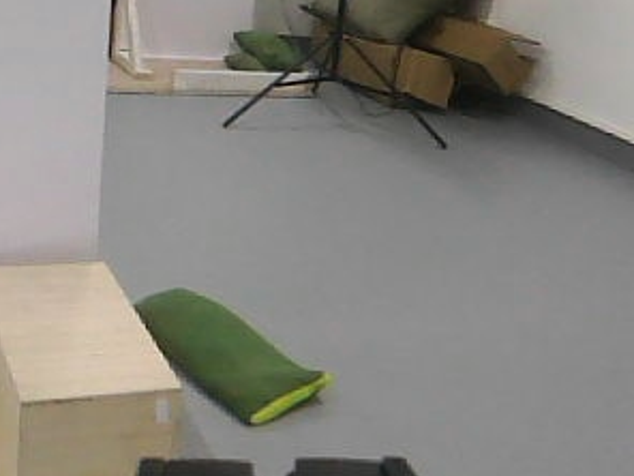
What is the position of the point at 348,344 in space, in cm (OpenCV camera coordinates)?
(6.9, 23.1, 230.1)

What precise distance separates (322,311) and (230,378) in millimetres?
506

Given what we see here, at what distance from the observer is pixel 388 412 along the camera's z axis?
2.029m

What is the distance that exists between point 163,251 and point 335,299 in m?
0.467

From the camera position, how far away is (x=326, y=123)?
162.65 inches

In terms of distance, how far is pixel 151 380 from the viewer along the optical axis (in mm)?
1559

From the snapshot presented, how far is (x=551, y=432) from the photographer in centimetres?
205.5

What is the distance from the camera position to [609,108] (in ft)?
13.588

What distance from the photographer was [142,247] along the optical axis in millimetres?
2664

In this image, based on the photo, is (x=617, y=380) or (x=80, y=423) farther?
(x=617, y=380)

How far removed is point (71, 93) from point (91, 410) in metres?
0.621

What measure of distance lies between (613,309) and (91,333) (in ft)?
4.929

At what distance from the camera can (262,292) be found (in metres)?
2.503

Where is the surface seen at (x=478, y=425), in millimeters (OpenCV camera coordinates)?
(309, 358, 2033)

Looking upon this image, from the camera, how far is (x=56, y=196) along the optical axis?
1.906 meters

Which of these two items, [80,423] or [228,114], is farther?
[228,114]

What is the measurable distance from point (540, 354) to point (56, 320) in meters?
1.145

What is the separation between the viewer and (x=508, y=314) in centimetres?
257.8

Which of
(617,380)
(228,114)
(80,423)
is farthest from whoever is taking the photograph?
(228,114)

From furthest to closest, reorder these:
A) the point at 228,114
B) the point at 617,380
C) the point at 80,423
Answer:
the point at 228,114 → the point at 617,380 → the point at 80,423

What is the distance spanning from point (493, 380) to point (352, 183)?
132.8 centimetres

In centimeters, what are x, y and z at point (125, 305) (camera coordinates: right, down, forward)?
(-32.3, 11.5, 178.6)
